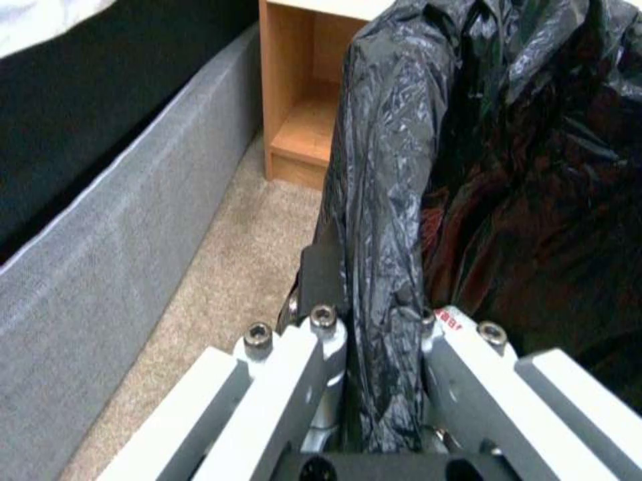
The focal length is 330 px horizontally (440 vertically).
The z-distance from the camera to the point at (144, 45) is 17 inches.
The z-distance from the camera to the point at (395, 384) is 3 inches.
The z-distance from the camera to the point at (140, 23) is 16 inches.
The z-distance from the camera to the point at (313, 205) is 27 inches.
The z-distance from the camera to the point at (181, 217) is 20 inches.
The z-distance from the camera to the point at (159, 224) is 18 inches.
